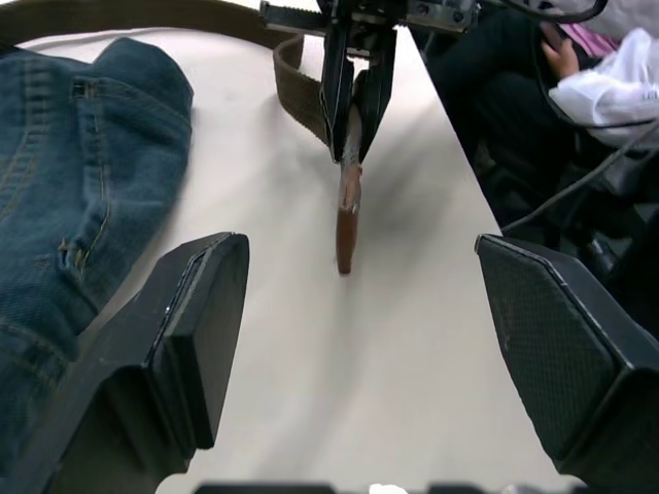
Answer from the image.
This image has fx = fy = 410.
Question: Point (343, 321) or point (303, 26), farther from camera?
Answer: point (303, 26)

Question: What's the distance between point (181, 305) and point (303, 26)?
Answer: 218 mm

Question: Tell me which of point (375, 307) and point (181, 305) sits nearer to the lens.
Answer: point (181, 305)

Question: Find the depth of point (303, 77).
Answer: 242 mm

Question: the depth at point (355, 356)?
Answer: 171 mm

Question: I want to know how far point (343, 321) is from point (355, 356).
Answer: 17 mm

